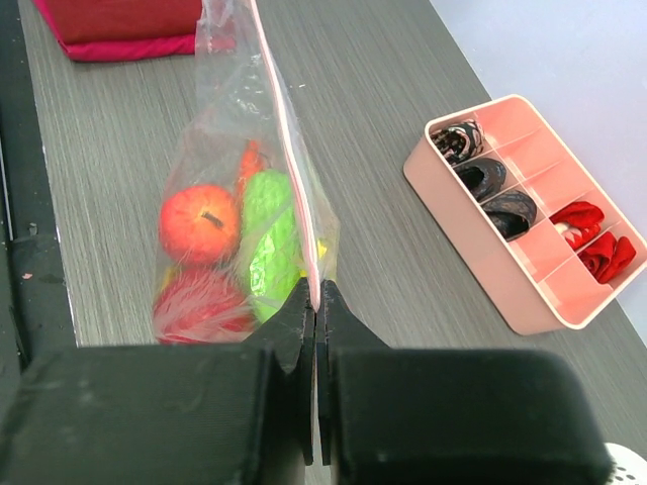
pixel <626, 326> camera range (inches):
22.9
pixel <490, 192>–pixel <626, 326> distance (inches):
12.2
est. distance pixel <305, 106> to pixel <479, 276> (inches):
13.2
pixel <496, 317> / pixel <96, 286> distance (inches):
18.4
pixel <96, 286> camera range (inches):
14.8
